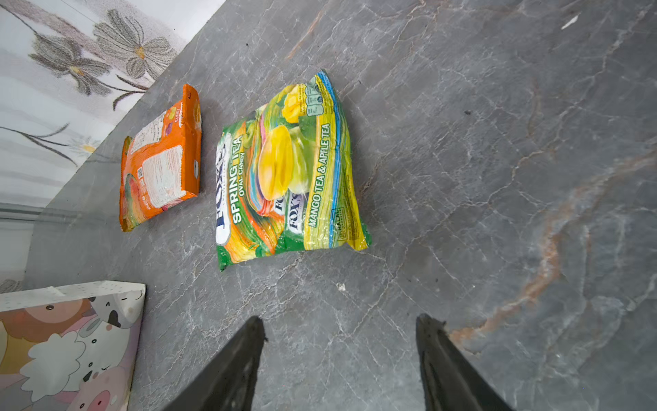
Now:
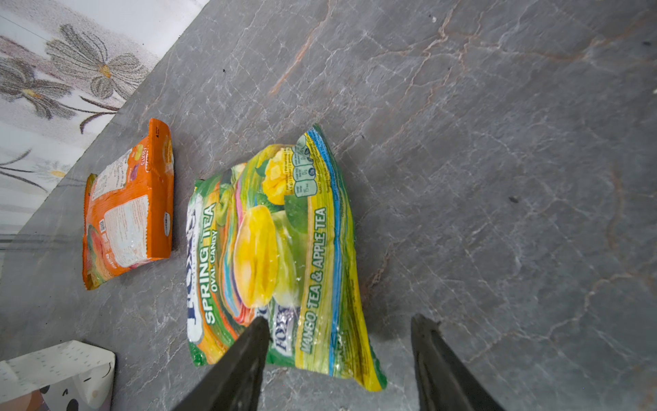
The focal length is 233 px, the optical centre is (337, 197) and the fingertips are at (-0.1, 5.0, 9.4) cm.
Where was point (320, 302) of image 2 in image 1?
[324, 187]
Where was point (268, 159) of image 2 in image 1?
[286, 94]
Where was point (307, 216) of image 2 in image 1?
[315, 129]
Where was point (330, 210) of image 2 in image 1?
[333, 126]
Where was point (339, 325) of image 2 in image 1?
[337, 204]
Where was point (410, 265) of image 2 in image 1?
[393, 170]
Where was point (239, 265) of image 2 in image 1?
[262, 171]
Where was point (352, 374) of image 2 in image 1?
[346, 238]
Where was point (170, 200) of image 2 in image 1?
[198, 151]
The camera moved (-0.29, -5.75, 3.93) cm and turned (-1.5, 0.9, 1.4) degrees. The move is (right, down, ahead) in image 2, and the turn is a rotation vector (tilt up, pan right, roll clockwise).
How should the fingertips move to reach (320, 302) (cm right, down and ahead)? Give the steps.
Same point in image 1: (324, 187)
Lens distortion: small
Corrected for the turn = (324, 187) rotated by (1.5, -0.9, -1.4) degrees = (320, 181)
Disparity in y = 181 − 302 = -121 px
Pixels from centre = 181 − 197 = -16 px
Depth = (focal length × move down − pixels from centre × move ahead) / disparity = (233 × (-5.75) − (-16) × 3.93) / (-121) = (-1339.75 − (-62.88)) / (-121) = -1276.87 / (-121) = 10.6 cm
Right of the camera ≈ -0.7 cm
Down from the camera ≈ 4.5 cm
From the fingertips = (right, down, depth) − fingertips = (-0.7, 4.5, 10.6) − (-0.1, 5.0, 9.4) = (-0.6, -0.5, 1.2) cm
Between the fingers? maybe
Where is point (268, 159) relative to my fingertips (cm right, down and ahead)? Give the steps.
Same point in image 1: (286, 94)
Lens distortion: small
Corrected for the turn = (286, 94) rotated by (1.5, -0.9, -1.4) degrees = (279, 88)
Disparity in y = 88 − 159 = -71 px
Pixels from centre = 88 − 197 = -109 px
Depth = (focal length × move down − pixels from centre × move ahead) / disparity = (233 × (-5.75) − (-109) × 3.93) / (-71) = (-1339.75 − (-428.37)) / (-71) = -911.38 / (-71) = 12.8 cm
Right of the camera ≈ -3.8 cm
Down from the camera ≈ -1.9 cm
From the fingertips = (right, down, depth) − fingertips = (-3.8, -1.9, 12.8) − (-0.1, 5.0, 9.4) = (-3.7, -6.9, 3.4) cm
Between the fingers? no
